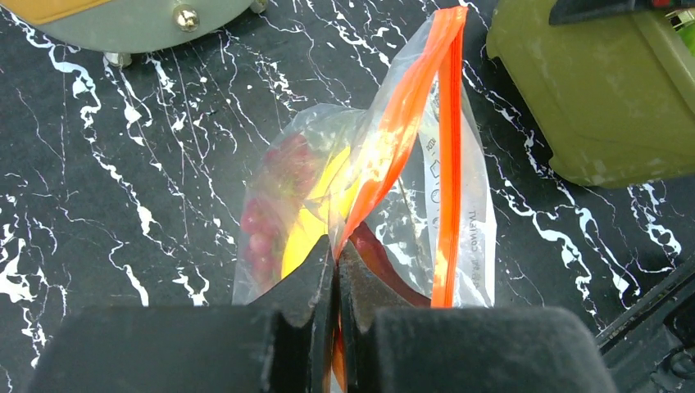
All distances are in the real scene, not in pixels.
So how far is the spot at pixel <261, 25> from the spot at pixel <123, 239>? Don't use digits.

two hundred sixty-five millimetres

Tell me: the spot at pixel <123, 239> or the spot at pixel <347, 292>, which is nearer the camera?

the spot at pixel <347, 292>

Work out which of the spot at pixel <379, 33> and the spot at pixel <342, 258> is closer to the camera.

the spot at pixel <342, 258>

